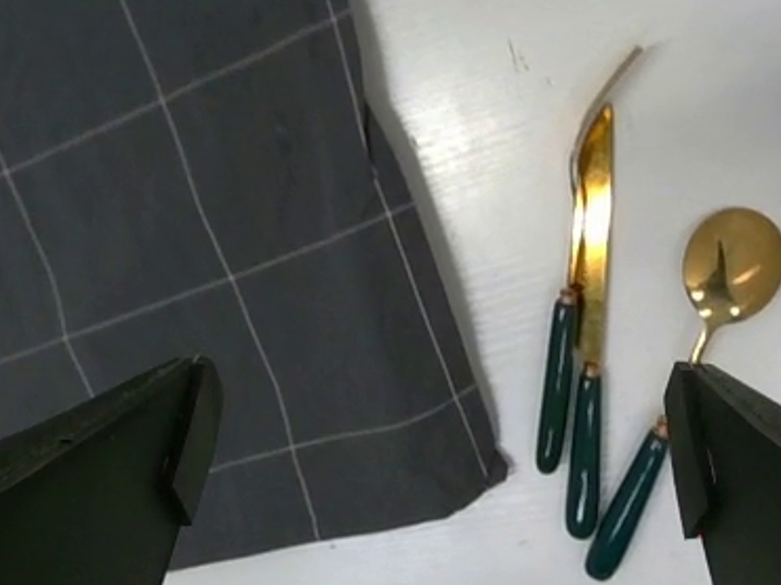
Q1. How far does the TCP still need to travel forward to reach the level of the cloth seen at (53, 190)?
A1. I'd say 0.209 m.

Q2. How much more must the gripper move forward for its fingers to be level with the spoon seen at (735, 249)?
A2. About 0.147 m.

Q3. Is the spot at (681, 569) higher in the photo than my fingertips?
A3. No.

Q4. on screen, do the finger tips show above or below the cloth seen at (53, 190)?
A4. The finger tips appear below the cloth seen at (53, 190) in the image.

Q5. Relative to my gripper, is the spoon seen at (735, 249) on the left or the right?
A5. Right for the spoon seen at (735, 249).

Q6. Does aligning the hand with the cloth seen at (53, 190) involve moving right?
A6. no

